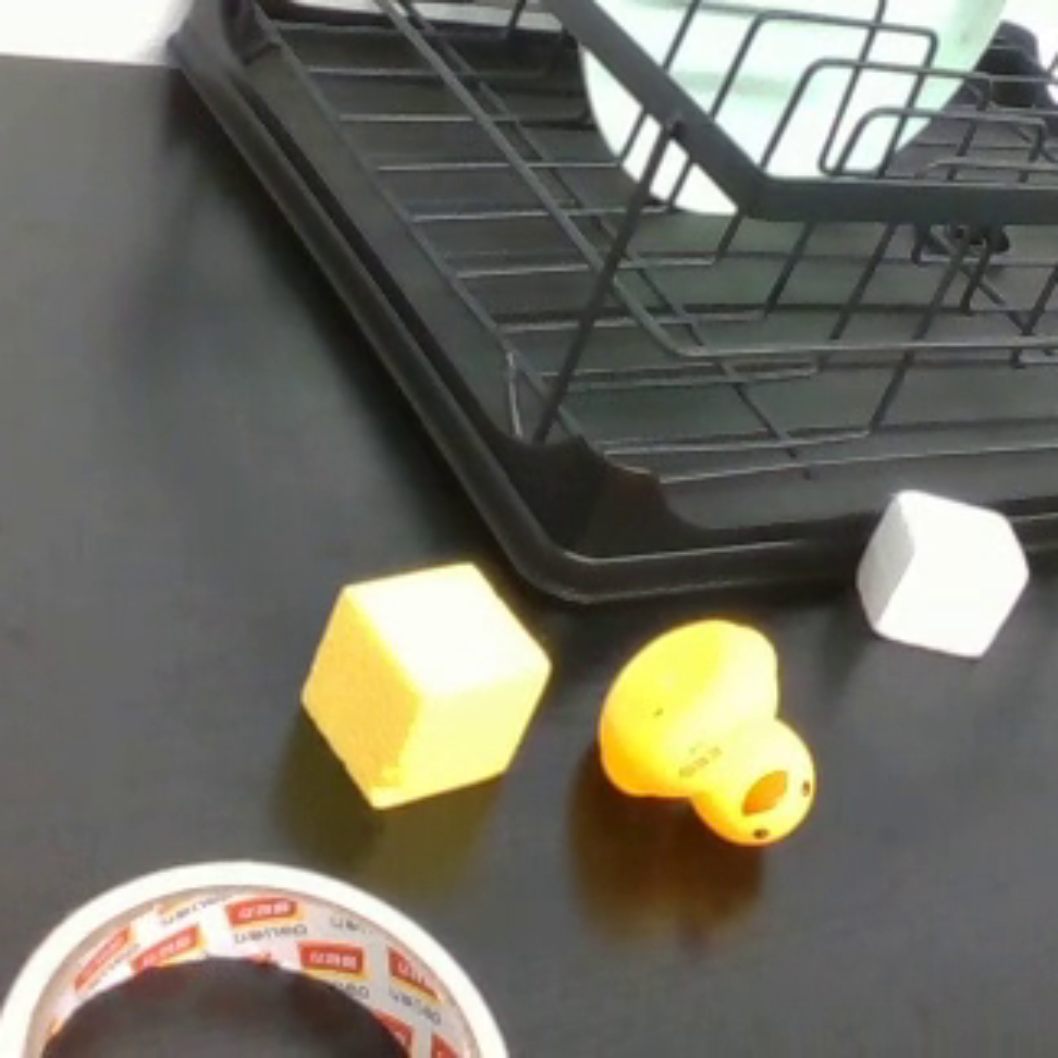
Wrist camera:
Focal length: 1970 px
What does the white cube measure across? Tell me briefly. About 4.4 cm.
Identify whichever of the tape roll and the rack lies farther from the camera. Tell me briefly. the rack
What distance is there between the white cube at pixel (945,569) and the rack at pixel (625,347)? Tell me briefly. About 13.5 cm apart.
